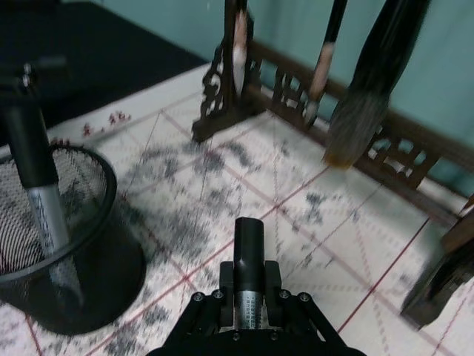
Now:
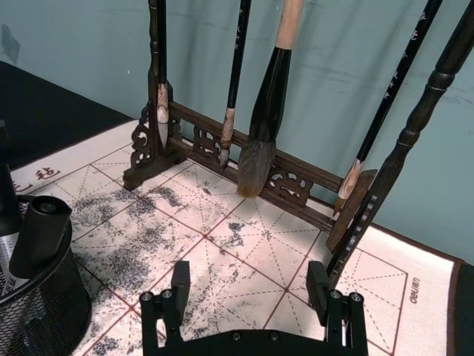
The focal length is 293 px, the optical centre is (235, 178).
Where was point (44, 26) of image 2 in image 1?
out of view
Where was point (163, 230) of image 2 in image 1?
[229, 193]
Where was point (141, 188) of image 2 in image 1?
[210, 142]
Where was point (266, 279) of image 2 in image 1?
[347, 272]
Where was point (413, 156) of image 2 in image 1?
out of view
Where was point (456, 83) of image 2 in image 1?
out of view
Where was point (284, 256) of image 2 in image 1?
[374, 245]
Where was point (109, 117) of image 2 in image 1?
[185, 60]
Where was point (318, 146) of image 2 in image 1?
[443, 104]
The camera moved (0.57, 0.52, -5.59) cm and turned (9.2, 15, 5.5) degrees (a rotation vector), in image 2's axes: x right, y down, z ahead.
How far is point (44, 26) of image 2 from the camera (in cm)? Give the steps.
In image 1: out of view, so can't triangulate
Depth by eye ≈ 52.0 cm
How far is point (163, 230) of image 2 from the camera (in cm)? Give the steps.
In image 1: (229, 193)
Lens distortion: small
Corrected for the turn = (229, 193) rotated by (-9.2, -15, -5.5) degrees = (153, 247)
Disparity in y = 247 - 230 = 17 px
Pixels from centre = 247 - 178 = 69 px
Depth = (focal length * move down - pixels from centre * move ahead) / disparity = (293 * 0.52 - 69 * (-5.59)) / 17 = (152.36 - (-385.71)) / 17 = 538.07 / 17 = 31.7 cm
